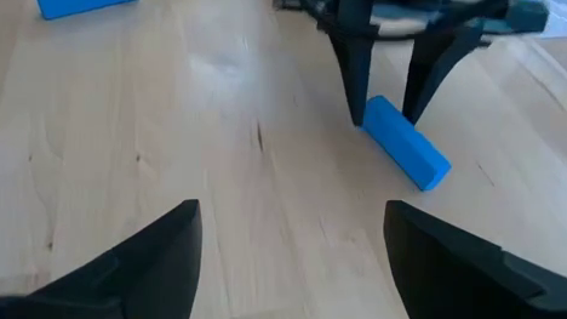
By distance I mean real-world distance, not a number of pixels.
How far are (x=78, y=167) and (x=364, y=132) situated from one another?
8.26 inches

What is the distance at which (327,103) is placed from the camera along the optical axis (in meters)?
0.327

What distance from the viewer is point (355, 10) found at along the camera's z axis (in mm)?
254

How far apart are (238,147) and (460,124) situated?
191mm

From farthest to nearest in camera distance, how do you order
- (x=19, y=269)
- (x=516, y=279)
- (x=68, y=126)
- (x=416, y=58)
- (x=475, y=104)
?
(x=475, y=104) → (x=416, y=58) → (x=68, y=126) → (x=19, y=269) → (x=516, y=279)

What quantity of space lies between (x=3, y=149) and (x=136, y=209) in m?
0.103

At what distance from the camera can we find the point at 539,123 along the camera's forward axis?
1.170 feet

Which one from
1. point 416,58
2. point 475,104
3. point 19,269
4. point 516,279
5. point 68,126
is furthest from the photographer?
point 475,104

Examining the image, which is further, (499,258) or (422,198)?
(422,198)

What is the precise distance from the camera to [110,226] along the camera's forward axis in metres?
0.230

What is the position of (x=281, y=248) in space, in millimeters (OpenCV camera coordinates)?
(-1, 54, 241)

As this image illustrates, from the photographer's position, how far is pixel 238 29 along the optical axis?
14.57 inches

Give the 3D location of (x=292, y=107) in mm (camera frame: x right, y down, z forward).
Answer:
(7, -42, 318)

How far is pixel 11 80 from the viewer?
28.6 centimetres

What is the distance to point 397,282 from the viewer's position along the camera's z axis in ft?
0.329

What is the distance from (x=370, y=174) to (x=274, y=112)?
0.087 metres

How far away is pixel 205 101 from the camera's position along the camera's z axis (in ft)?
1.004

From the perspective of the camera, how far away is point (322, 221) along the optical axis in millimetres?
258

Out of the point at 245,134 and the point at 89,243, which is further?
the point at 245,134

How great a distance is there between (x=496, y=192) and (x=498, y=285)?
0.261 metres

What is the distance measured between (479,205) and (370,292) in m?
0.113

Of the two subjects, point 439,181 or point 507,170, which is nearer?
point 439,181

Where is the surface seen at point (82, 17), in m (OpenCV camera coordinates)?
(-0.184, -0.130, 0.346)
